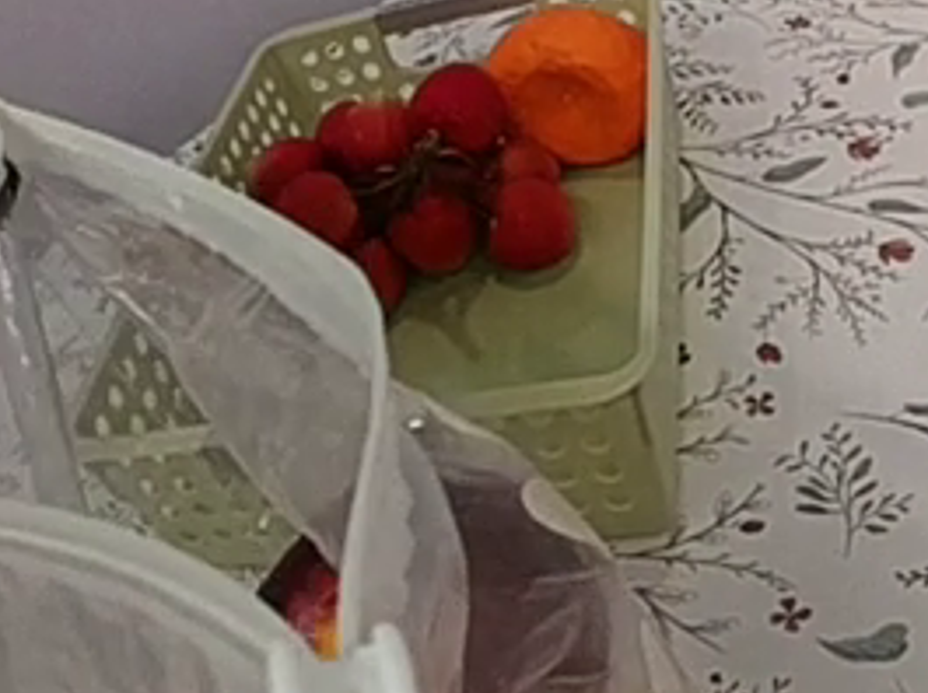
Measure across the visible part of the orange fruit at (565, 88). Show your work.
True size ≈ 7.1 cm
Opposite edges: (565, 8), (565, 162)
Size in the image = 162 - 8 = 154 px
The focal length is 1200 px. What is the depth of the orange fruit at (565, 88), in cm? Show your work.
Distance from the camera = focal length × true size / size in the image = 1200 × 7.1 / 154 = 55.3 cm
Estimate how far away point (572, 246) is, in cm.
50.6
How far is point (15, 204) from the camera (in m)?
0.249
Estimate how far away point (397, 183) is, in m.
0.493
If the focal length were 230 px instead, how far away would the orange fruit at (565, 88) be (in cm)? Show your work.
Distance from the camera = focal length × true size / size in the image = 230 × 7.1 / 154 = 10.6 cm
